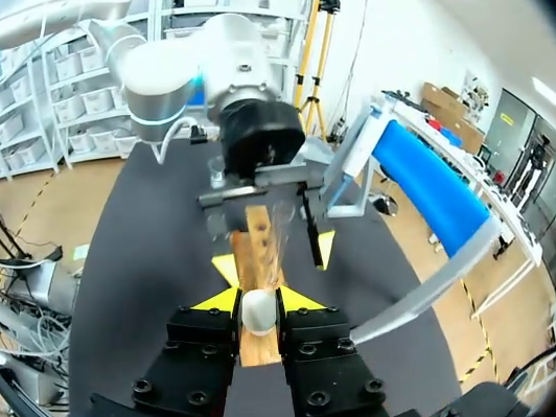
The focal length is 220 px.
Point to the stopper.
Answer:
(258, 310)

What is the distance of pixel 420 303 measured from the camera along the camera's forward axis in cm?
20.5

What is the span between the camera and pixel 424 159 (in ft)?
0.778

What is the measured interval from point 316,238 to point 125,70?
315mm

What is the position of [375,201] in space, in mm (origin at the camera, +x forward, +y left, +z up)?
(1894, -901, 67)

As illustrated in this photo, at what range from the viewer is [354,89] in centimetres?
230.1

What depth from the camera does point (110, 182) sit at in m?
1.520

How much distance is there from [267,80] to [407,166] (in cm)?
21.2

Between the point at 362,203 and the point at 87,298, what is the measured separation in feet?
2.019

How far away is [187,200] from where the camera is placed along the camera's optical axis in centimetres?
47.6

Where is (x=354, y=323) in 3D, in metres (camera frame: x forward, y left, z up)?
(0.326, -0.135, -0.196)

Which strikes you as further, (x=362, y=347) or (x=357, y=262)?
(x=357, y=262)

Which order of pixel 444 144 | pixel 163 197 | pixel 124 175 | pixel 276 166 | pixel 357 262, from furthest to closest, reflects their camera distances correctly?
pixel 444 144 → pixel 124 175 → pixel 163 197 → pixel 357 262 → pixel 276 166

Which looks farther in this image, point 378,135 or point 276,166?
point 378,135

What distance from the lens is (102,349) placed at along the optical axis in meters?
0.208

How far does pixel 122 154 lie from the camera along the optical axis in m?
1.583

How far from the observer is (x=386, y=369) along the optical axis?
0.859 ft

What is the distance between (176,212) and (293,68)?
6.808ft
